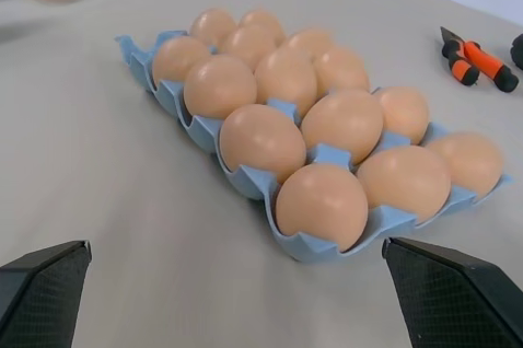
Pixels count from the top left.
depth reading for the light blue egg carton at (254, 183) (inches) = 8
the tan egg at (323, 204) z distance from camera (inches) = 7
